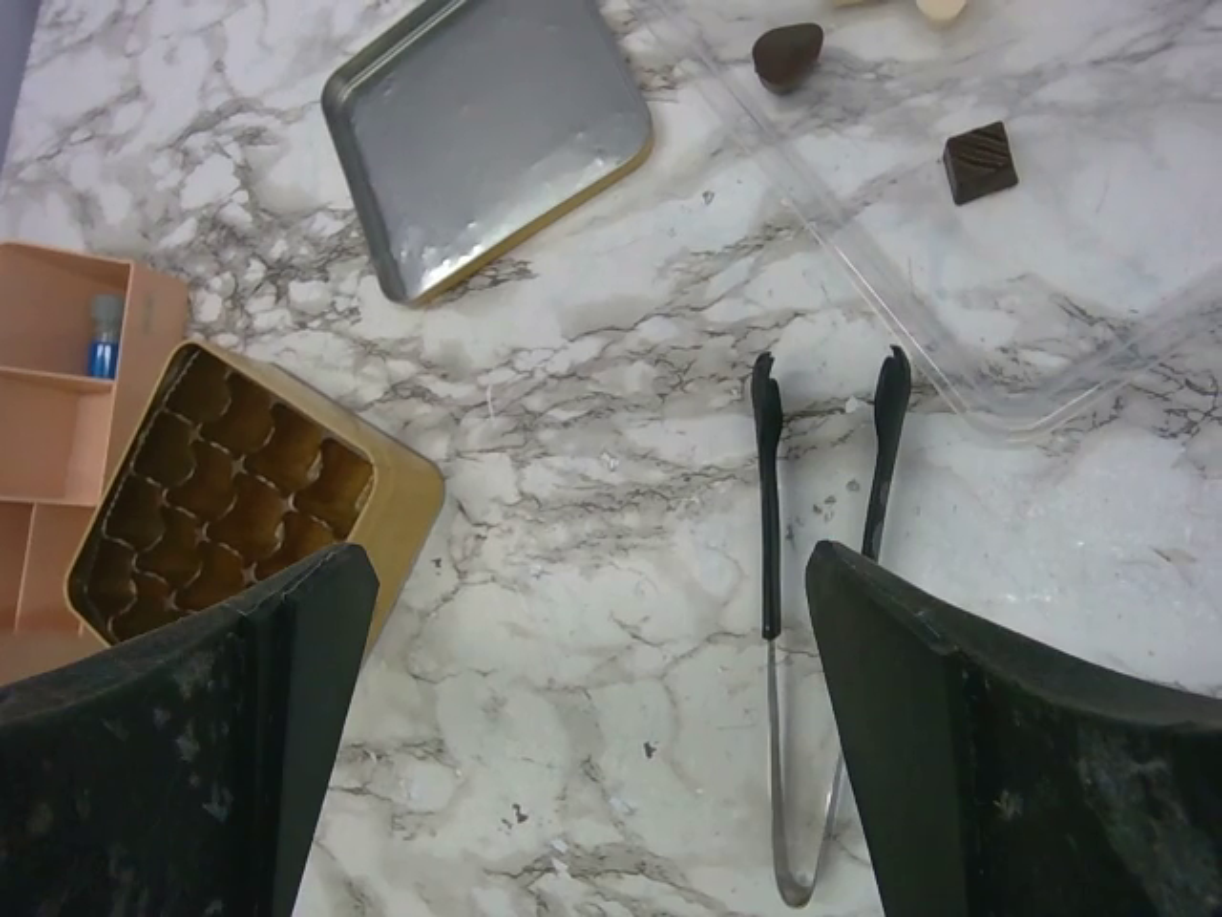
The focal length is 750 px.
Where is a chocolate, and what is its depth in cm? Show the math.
Location: (978, 161)
Opposite edges: (969, 133), (989, 193)
Apparent size = sqrt((989 - 969)^2 + (193 - 133)^2) = 63 px
Physical size: about 2.7 cm
Distance from the camera = focal length * physical size / apparent size = 750 * 2.7 / 63 = 32.1 cm
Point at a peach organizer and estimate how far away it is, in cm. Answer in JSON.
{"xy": [69, 421], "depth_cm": 50.8}
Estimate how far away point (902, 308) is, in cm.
34.2
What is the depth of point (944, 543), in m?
0.32
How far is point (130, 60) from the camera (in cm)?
59.8
